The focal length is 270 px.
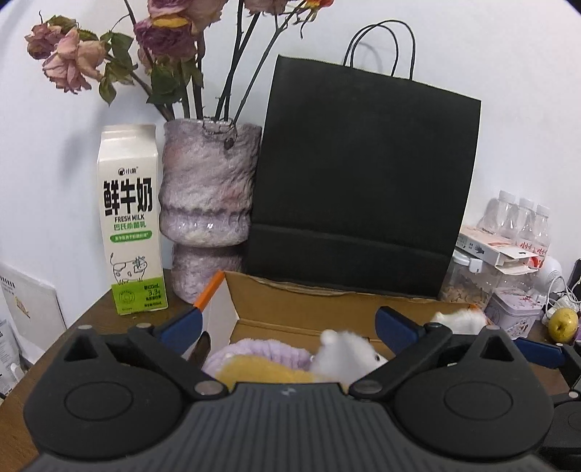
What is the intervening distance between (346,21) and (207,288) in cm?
42.5

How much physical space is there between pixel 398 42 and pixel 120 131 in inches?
16.41

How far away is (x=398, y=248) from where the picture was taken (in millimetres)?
305

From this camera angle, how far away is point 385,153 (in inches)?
10.85

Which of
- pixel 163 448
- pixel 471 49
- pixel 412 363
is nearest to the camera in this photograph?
pixel 163 448

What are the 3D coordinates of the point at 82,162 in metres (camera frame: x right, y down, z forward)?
(-0.408, -0.158, 0.404)

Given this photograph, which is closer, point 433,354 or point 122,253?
point 433,354

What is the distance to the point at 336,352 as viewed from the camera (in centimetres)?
18.9

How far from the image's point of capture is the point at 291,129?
27.7 centimetres

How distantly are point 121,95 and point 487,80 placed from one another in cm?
64.7

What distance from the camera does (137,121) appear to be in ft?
1.241

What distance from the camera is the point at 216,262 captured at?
332 mm

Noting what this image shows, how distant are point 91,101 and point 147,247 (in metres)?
0.354

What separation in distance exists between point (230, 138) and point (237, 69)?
0.561ft

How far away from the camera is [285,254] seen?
31.7 cm

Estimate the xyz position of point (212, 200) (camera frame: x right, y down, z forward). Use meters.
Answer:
(-0.085, -0.045, 0.288)

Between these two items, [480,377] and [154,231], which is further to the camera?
[154,231]

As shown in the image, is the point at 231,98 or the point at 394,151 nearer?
the point at 394,151

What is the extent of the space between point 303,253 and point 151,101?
25.4cm

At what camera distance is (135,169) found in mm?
253

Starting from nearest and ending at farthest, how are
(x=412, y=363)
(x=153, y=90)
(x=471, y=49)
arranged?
(x=412, y=363)
(x=153, y=90)
(x=471, y=49)

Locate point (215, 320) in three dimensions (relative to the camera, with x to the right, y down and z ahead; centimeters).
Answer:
(-7.6, 8.1, 26.7)

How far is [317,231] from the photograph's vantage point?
0.310 meters
